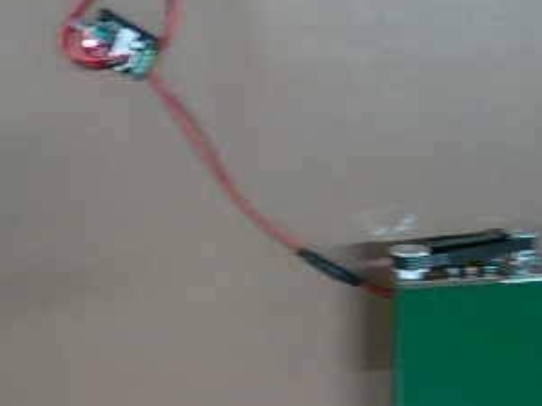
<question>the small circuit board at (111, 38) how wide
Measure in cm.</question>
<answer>3.6cm.</answer>
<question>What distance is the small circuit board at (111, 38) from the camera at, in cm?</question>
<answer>52.3cm.</answer>
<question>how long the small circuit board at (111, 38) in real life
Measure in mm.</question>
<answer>57mm.</answer>
